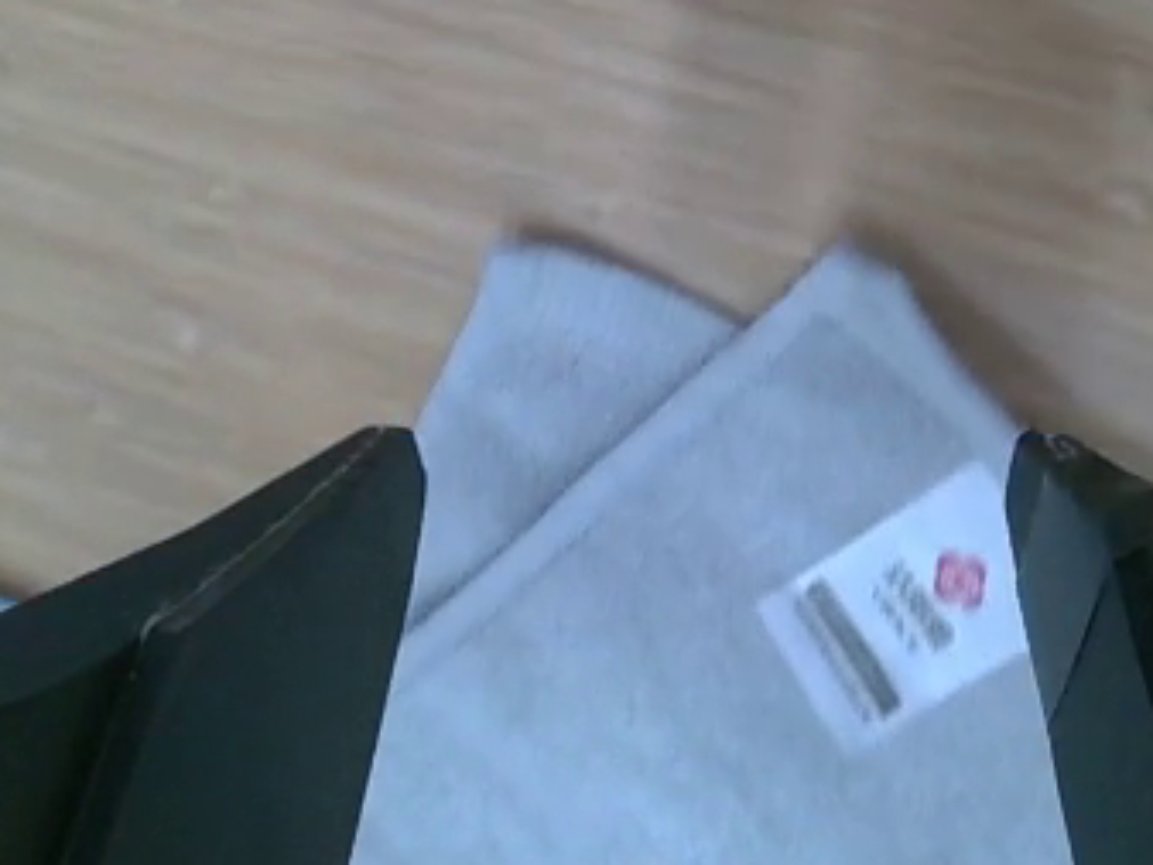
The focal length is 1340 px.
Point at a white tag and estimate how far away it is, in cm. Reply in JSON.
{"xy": [901, 620], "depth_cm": 23.1}
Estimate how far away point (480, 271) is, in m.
0.242
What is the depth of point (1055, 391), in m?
0.215
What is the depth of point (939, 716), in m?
0.235
